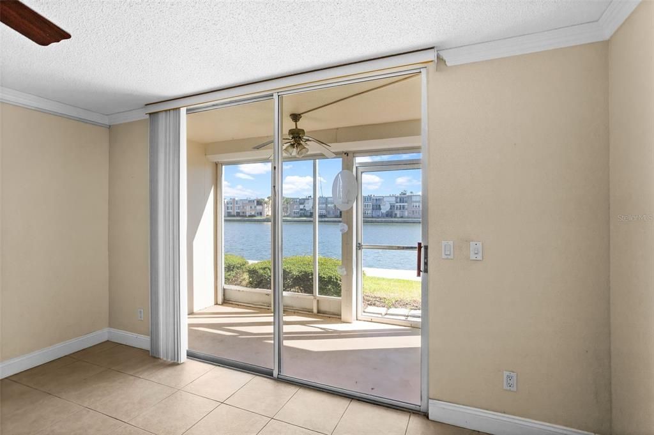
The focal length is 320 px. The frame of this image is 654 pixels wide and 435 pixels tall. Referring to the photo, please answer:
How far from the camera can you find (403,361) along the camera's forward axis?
296 cm

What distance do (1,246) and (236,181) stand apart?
6.89 feet

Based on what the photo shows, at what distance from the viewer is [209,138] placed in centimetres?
394

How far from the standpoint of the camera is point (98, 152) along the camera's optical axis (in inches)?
138

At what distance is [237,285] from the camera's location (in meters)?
3.61

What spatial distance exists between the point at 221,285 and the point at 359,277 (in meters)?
1.79

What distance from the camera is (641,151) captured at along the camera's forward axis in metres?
1.54

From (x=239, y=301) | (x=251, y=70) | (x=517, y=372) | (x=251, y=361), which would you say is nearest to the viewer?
(x=517, y=372)

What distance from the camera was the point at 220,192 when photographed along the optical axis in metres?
3.85

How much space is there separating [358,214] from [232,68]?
154 centimetres

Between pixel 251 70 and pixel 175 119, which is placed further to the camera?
pixel 175 119

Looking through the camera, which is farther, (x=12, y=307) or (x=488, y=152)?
(x=12, y=307)

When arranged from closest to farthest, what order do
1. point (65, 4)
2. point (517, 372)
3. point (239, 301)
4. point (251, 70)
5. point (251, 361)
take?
point (65, 4) → point (517, 372) → point (251, 70) → point (251, 361) → point (239, 301)

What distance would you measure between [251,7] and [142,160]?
236 centimetres

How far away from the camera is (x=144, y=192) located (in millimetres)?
3379

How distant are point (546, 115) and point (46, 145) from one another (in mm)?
4171

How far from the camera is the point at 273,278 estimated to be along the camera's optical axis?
280 centimetres

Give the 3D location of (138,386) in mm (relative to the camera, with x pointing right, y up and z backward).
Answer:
(-1535, -1377, -2615)

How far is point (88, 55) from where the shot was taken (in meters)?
2.19

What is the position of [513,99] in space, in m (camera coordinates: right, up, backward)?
(1.17, 0.74, -2.01)

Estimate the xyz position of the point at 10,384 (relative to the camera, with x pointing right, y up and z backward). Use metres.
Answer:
(-2.61, -1.38, -2.65)

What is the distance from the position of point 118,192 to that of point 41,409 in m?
2.08

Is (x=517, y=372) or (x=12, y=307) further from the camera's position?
(x=12, y=307)
